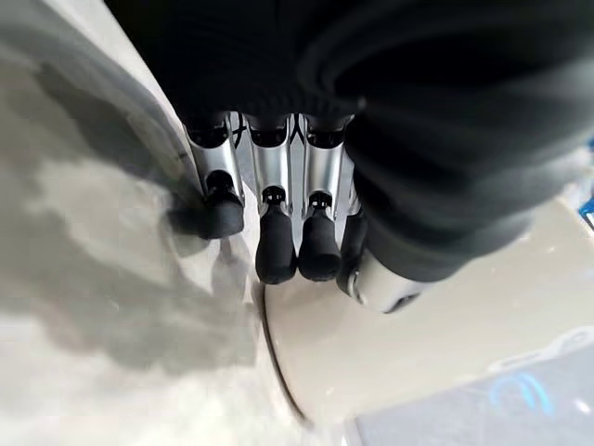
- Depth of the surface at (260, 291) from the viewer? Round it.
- 19 cm
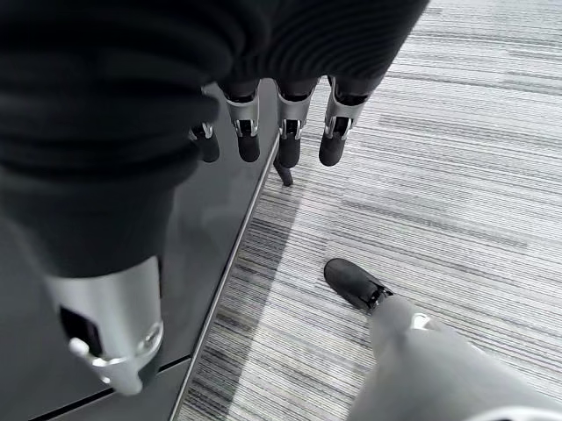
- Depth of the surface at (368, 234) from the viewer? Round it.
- 55 cm
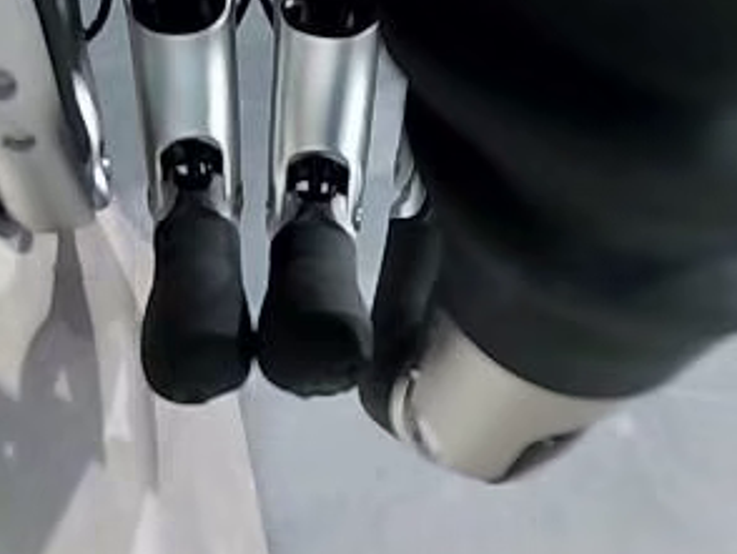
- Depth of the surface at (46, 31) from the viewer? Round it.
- 9 cm
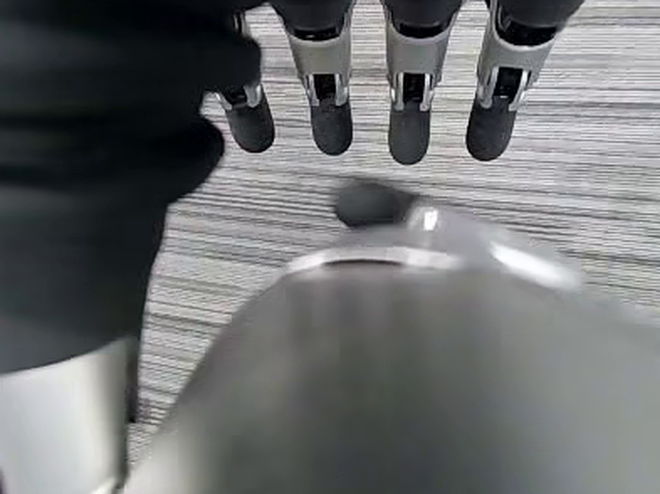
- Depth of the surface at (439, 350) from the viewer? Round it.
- 18 cm
